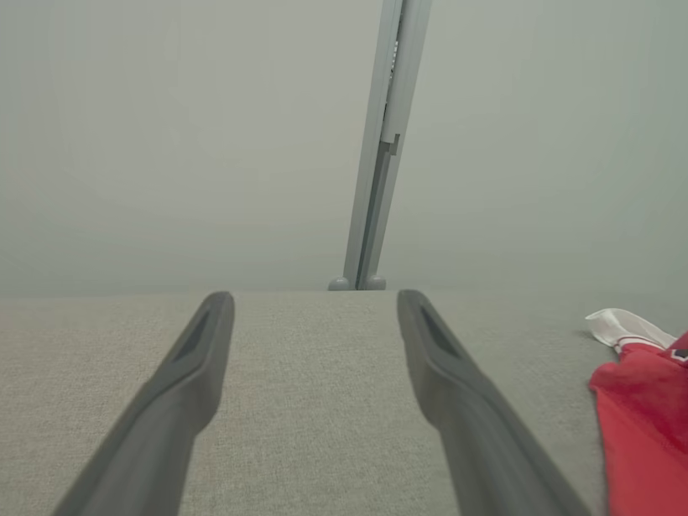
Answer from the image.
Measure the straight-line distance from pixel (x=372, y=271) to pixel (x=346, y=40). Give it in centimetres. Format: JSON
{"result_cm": 38.9}
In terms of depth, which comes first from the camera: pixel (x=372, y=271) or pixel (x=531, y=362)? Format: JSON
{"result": "pixel (x=531, y=362)"}
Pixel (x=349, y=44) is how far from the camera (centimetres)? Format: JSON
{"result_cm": 59.8}
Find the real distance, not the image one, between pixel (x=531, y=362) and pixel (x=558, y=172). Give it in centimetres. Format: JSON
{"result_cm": 56.4}
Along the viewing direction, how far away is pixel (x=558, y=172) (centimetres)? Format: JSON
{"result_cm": 79.4}
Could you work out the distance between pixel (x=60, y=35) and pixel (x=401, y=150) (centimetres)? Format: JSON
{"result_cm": 50.1}
